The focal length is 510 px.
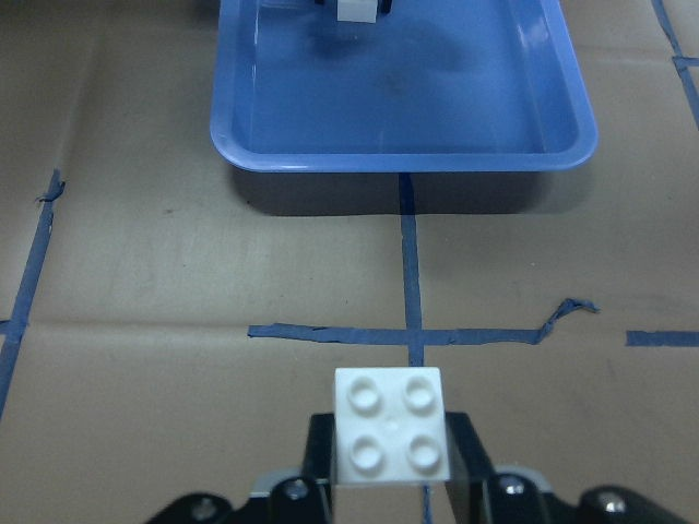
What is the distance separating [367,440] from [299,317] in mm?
178

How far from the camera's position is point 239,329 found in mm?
311

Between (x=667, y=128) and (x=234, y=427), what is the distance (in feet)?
1.263

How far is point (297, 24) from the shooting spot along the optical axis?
1.380 ft

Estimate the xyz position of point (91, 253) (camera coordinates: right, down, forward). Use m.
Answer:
(-0.168, -0.005, 0.328)

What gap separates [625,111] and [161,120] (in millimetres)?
357

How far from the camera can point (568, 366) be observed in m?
0.311

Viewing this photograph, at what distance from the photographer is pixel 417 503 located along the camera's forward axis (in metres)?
0.275

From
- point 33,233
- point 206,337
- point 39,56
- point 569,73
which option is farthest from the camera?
point 39,56

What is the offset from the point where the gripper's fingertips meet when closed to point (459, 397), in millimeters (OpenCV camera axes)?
(52, 23, 140)

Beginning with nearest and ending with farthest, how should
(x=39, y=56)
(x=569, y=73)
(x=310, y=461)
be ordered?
(x=310, y=461) < (x=569, y=73) < (x=39, y=56)

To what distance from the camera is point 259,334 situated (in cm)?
31.0

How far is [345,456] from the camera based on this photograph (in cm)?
14.2

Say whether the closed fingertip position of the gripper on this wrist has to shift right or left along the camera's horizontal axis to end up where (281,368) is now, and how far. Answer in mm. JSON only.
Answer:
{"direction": "left", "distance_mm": 54}

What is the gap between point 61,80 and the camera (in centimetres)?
38.7

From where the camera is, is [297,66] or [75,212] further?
[297,66]

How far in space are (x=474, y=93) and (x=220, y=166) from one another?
20.4 cm

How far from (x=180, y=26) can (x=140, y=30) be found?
0.032 m

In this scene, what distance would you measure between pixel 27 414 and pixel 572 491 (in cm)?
30.9

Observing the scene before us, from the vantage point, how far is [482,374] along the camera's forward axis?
30.6 cm

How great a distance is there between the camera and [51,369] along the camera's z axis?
0.297 m

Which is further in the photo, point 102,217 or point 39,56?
point 39,56

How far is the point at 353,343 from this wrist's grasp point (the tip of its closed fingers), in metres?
0.151

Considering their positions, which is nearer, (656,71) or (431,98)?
(431,98)

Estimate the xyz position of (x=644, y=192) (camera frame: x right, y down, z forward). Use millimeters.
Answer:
(213, -50, 368)

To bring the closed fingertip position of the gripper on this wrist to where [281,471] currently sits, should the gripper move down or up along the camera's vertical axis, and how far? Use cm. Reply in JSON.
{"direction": "down", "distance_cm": 5.7}

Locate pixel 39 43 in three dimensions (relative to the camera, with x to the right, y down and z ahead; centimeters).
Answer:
(-24.9, -17.5, 40.2)
